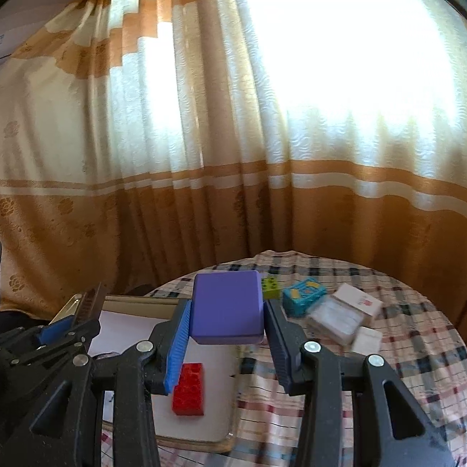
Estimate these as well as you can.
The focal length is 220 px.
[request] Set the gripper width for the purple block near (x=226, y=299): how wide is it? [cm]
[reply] 3.7cm
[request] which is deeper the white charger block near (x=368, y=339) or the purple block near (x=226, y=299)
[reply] The white charger block
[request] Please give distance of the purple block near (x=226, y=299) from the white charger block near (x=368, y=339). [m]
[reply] 0.229m
